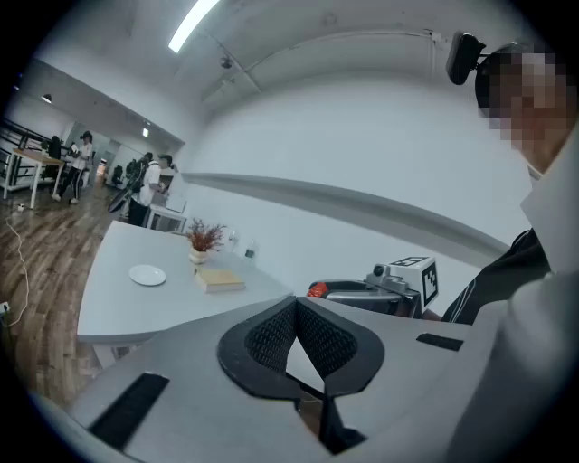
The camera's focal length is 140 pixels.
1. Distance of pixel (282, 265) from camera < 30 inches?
no
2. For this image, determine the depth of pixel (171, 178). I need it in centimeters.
approx. 277.8 centimeters
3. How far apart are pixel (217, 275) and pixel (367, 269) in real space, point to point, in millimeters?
approx. 834 millimeters
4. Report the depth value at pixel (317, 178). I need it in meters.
approx. 0.866 meters
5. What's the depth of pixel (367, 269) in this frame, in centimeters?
approx. 74.3 centimeters
